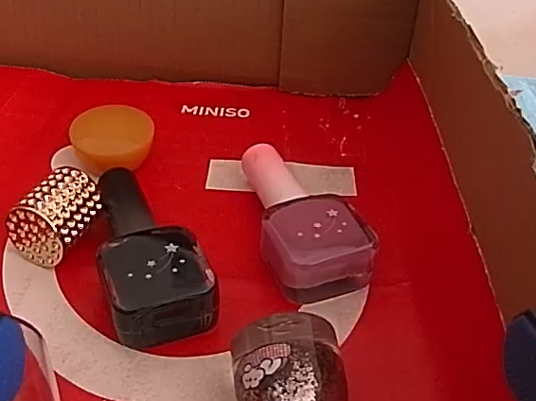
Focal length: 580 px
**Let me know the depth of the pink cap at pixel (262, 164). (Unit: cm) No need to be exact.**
24cm

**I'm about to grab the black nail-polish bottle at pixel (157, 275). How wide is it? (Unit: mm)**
33mm

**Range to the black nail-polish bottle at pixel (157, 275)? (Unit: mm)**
174mm

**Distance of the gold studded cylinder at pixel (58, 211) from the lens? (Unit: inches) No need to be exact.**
8in

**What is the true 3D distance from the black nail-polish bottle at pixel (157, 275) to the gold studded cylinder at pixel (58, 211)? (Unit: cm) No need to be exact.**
5cm

